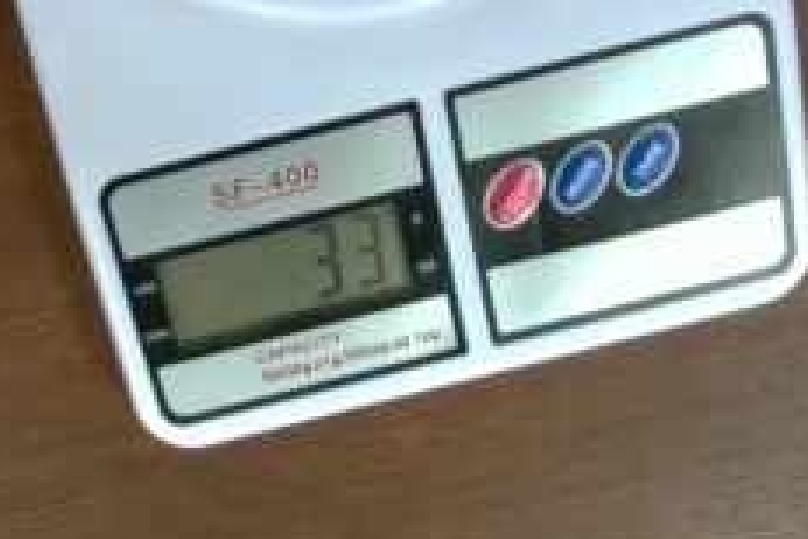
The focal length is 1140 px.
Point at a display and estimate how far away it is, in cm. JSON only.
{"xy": [320, 267], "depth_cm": 24.2}
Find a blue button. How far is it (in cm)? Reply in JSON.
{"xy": [655, 148], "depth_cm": 23.8}
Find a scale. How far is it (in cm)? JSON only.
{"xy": [428, 110], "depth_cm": 23.3}
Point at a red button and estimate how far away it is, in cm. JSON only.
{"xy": [515, 190], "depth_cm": 23.9}
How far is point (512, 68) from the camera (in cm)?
23.2
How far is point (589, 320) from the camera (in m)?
0.249
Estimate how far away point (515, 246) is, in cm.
24.3
